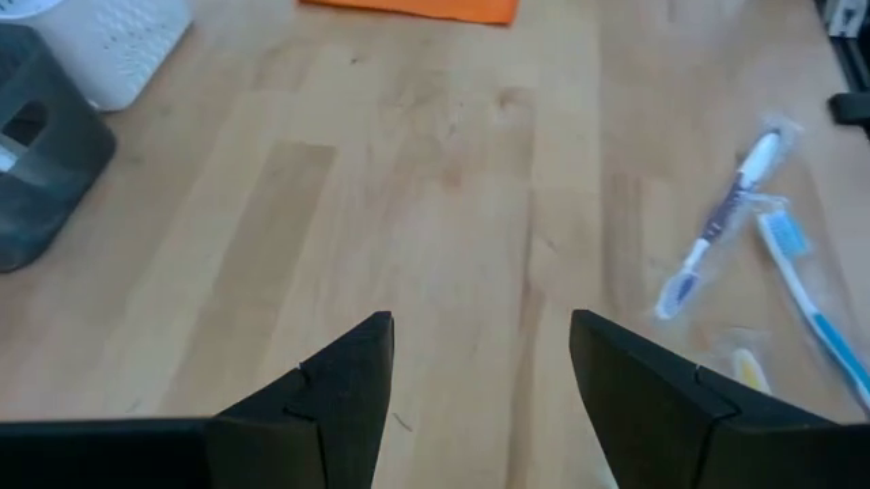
Check the distance from my fingertips to the toothbrush located at column 756, row 167. 28.2cm
vertical distance from gripper axis to the white basket located at column 110, row 38 (end-effector frame)? up by 9.0cm
lateral offset of the white basket located at column 110, row 38 from the gripper fingers? left by 24.4cm
